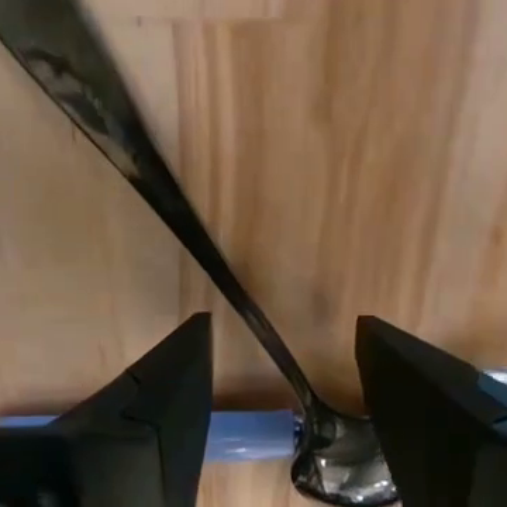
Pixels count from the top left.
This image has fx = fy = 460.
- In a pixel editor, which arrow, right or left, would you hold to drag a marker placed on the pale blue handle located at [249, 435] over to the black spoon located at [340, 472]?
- right
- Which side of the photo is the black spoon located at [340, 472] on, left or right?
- right
